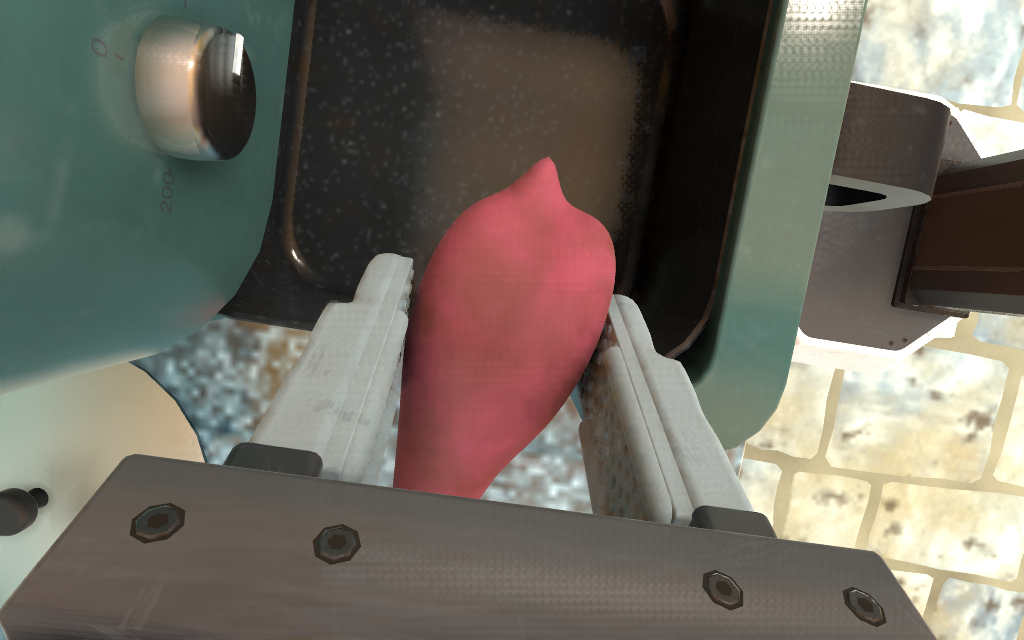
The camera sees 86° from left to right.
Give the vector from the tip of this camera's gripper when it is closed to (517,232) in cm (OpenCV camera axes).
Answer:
(0.5, -2.0, -2.3)

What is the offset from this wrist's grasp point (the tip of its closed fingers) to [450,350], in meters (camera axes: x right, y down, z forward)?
(-0.011, 0.008, -0.023)

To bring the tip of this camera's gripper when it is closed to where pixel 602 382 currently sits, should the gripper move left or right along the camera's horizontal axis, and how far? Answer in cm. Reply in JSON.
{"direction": "right", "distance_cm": 2.5}

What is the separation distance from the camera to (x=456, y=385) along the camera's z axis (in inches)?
5.13

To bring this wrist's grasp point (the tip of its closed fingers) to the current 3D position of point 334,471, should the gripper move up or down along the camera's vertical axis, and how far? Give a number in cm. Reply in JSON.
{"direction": "down", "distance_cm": 2.2}

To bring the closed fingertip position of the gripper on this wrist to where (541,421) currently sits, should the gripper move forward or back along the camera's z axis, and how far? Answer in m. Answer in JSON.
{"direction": "back", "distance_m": 0.019}

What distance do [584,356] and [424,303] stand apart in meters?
0.041

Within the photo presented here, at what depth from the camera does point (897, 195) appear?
0.786 ft

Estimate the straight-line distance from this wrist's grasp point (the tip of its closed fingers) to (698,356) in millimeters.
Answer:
100

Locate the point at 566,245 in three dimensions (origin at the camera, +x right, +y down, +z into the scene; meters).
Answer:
(0.013, -0.017, 0.129)

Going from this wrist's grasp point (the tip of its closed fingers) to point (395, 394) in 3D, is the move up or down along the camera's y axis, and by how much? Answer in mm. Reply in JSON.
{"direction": "down", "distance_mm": 18}

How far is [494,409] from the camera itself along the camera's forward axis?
5.13 inches

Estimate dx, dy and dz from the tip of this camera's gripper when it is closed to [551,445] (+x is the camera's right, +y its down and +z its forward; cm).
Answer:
(3.1, 8.7, 22.5)

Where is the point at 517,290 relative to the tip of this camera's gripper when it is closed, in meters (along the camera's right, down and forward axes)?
(0.005, -0.007, -0.026)

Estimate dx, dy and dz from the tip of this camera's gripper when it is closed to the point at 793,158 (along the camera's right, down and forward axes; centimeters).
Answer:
(10.4, -5.7, 4.2)

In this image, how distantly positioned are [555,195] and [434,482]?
3.02 inches

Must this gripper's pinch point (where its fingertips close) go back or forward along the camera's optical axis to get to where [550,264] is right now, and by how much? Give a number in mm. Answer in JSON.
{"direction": "back", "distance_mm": 26}

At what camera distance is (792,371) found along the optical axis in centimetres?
119.0

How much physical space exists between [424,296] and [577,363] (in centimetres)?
4.0

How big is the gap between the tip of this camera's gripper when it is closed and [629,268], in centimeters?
19.8
